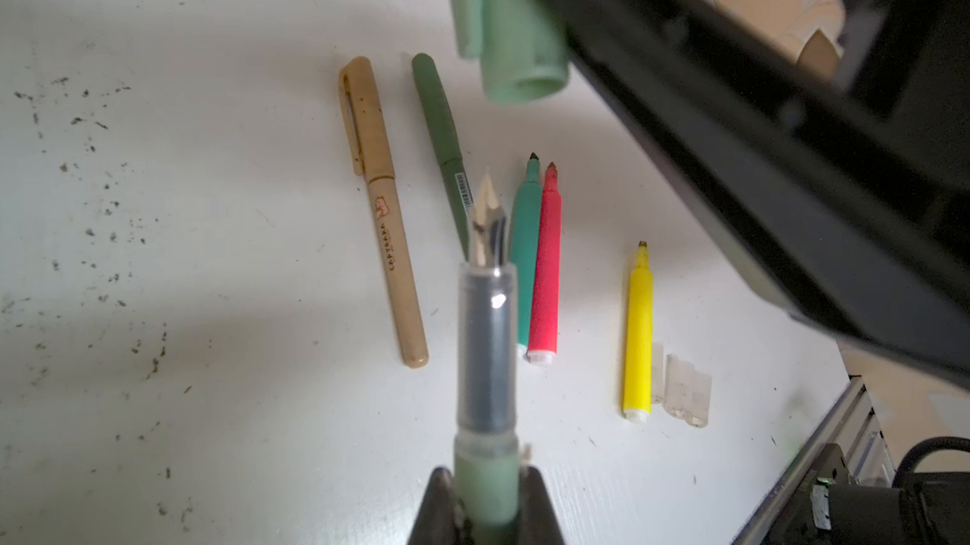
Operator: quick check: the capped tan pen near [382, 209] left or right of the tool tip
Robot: Left.
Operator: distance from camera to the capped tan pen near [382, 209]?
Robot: 186 mm.
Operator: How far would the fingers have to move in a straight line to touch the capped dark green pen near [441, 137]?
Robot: 165 mm.
